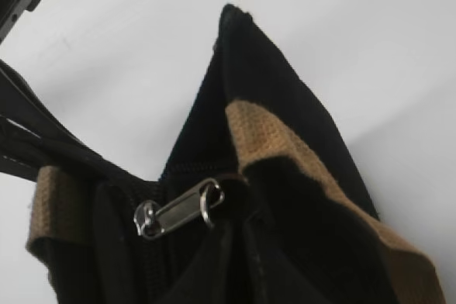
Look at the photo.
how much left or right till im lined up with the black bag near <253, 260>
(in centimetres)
0.3 cm right.
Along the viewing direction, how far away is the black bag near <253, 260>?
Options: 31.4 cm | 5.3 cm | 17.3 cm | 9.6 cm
9.6 cm
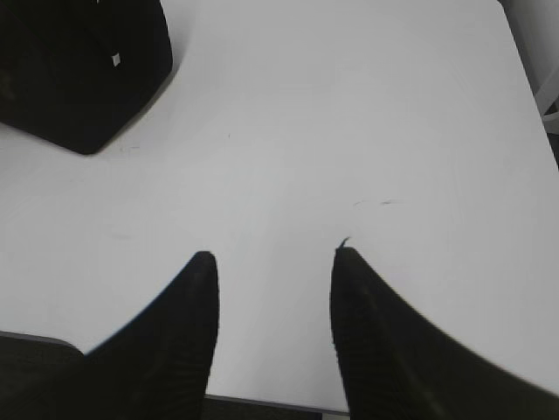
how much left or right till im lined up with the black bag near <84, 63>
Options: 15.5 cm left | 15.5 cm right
15.5 cm left
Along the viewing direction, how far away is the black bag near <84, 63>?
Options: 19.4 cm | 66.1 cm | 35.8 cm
35.8 cm
